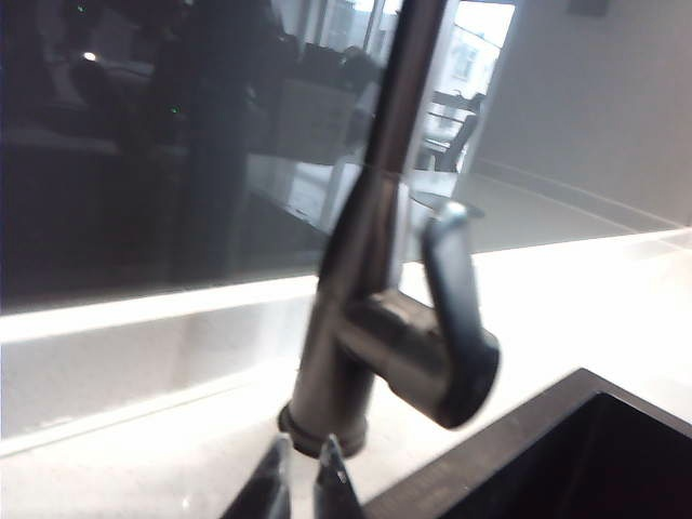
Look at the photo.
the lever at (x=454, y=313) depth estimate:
6.6 inches.
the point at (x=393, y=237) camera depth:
8.5 inches.
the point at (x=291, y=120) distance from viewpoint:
10.7 inches.
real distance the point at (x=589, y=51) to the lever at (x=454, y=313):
18.4 inches.
